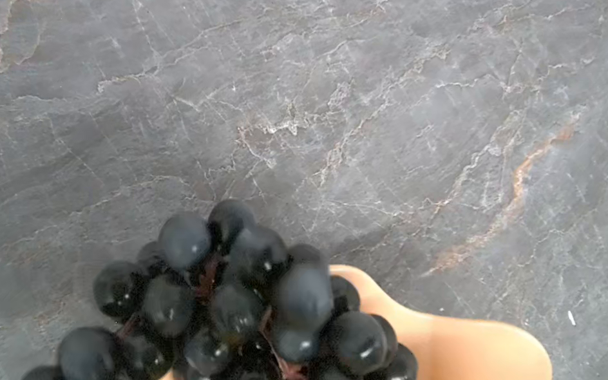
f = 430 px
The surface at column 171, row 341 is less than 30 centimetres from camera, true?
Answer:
yes
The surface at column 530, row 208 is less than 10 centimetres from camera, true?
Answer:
no
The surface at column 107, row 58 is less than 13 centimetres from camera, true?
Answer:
no
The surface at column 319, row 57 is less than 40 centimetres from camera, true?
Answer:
yes
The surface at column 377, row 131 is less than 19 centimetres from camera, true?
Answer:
no
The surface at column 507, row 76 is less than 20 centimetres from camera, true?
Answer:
no
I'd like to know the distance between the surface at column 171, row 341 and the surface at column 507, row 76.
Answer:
roughly 30 centimetres
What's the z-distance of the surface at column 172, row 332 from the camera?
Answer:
roughly 13 centimetres
